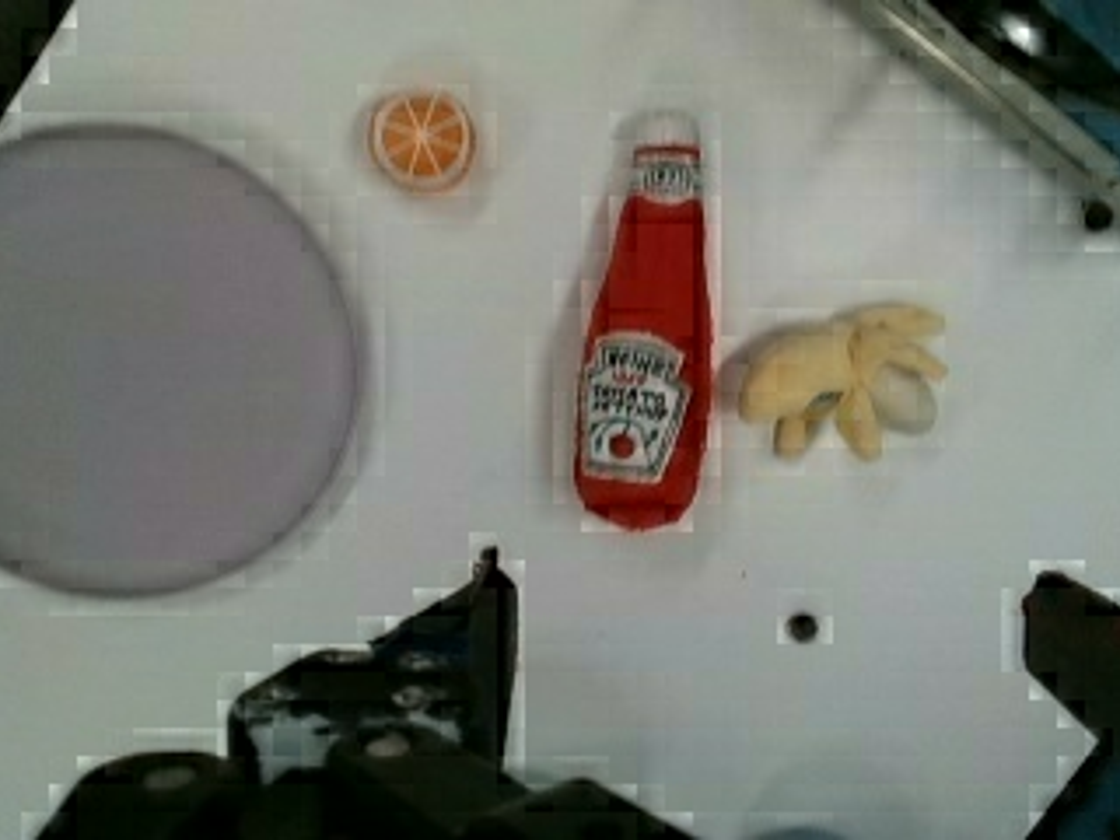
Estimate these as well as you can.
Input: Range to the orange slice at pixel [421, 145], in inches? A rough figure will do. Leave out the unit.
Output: 18
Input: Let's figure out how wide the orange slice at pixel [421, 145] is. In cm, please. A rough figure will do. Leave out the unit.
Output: 5
